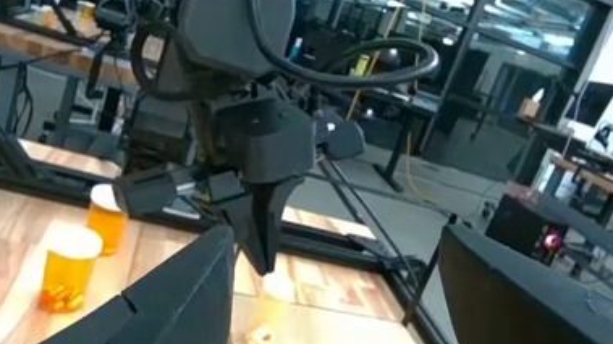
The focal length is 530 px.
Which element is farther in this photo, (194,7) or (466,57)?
(466,57)

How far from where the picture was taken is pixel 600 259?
365.0cm

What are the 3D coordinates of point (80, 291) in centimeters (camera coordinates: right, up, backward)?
(-20.3, -10.7, -47.0)

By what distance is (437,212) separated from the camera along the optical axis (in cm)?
457.0

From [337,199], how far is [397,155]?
1.551m

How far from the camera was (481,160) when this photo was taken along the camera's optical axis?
5163 millimetres

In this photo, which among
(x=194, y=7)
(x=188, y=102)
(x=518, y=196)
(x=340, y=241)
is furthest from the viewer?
(x=518, y=196)

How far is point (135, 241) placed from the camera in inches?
24.73

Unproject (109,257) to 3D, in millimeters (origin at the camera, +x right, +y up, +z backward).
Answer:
(-216, -94, -574)

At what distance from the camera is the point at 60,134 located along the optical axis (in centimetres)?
224.9

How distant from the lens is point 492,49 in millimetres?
4912

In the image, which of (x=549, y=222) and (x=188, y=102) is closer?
(x=188, y=102)

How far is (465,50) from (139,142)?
470.2 centimetres

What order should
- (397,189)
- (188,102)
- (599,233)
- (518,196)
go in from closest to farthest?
(188,102) < (599,233) < (518,196) < (397,189)

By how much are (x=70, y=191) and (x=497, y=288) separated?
660 millimetres

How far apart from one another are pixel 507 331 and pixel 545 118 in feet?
17.935

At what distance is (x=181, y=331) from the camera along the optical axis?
70 millimetres

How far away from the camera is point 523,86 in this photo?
16.435ft

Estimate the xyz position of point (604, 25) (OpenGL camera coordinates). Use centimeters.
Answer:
(277.8, 137.4, -487.7)

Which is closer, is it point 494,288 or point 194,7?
point 494,288

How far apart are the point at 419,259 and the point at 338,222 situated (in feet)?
0.588

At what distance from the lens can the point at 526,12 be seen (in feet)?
15.854

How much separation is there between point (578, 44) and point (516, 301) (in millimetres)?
5605
